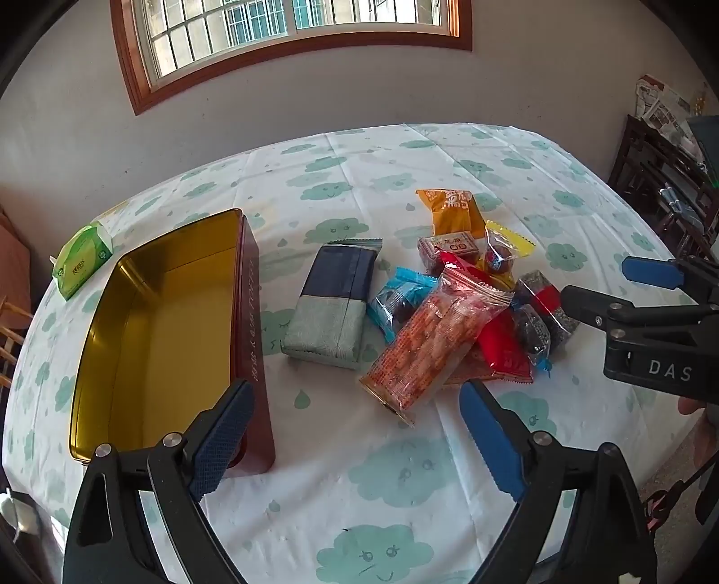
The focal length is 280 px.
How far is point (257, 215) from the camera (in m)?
0.329
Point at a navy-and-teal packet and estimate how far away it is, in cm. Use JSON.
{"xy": [326, 325], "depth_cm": 19.6}
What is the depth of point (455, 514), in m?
0.124
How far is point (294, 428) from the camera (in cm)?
16.8
